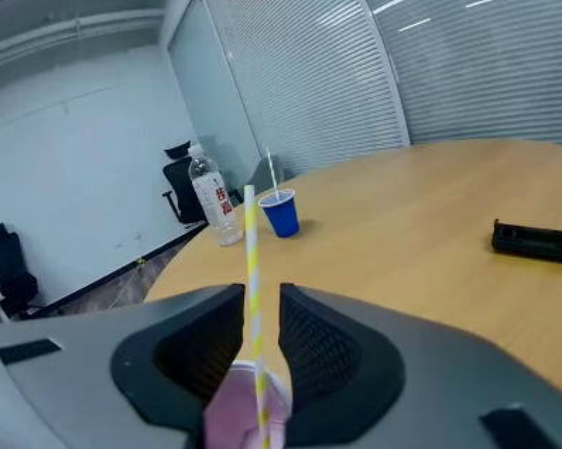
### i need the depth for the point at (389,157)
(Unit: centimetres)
The point at (389,157) lies at roughly 70.0 cm from the camera.

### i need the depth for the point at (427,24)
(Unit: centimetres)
The point at (427,24) lies at roughly 49.8 cm from the camera.

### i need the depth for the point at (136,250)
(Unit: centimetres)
The point at (136,250) lies at roughly 230.8 cm from the camera.

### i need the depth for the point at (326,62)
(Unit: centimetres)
The point at (326,62) lies at roughly 87.0 cm from the camera.

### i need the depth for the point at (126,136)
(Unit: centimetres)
The point at (126,136) lies at roughly 197.6 cm from the camera.

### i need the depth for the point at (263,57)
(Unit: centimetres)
The point at (263,57) lies at roughly 109.2 cm from the camera.

